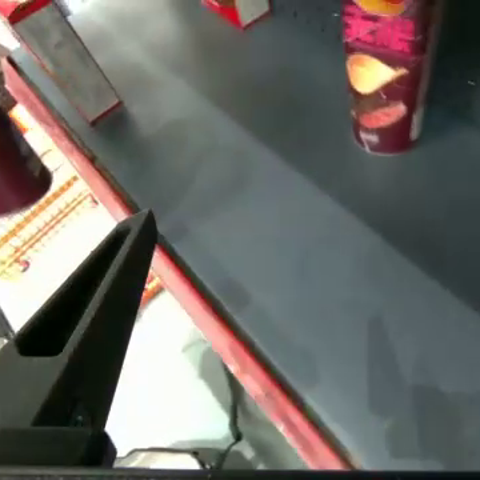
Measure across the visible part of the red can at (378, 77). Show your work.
Real size ≈ 6.4 cm
Edges: (348, 77), (428, 77)
Size in the image = 428 − 348 = 80 px
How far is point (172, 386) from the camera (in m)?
1.36
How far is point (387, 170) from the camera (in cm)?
41.5
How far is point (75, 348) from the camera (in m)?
0.08
